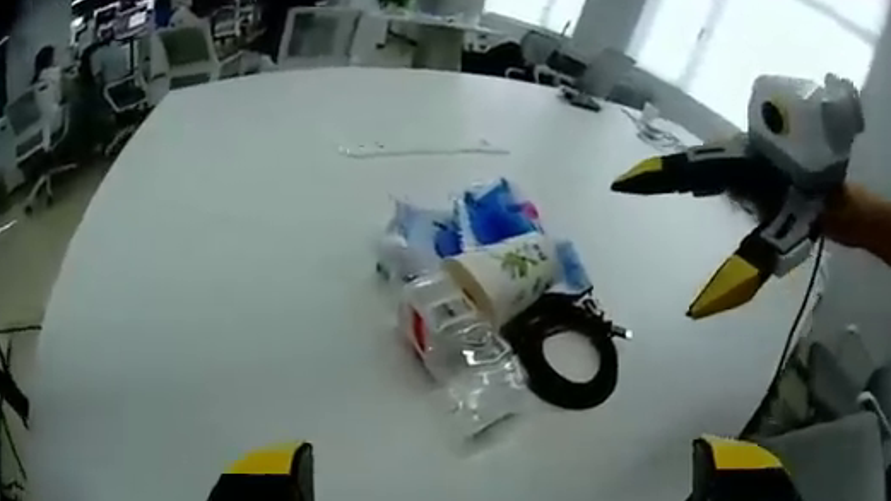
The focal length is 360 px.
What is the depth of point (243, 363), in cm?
23.4
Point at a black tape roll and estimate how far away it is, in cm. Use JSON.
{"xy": [556, 312], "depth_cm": 35.3}
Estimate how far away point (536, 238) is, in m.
0.30
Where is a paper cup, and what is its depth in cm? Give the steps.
Pixel: (503, 277)
Opposite edges: (492, 247), (532, 302)
Apparent span = sqrt((532 - 492)^2 + (302 - 247)^2) = 68 px
True span: about 5.5 cm
Depth = focal length * true span / apparent span = 360 * 5.5 / 68 = 29.1 cm
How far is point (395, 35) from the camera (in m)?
3.96
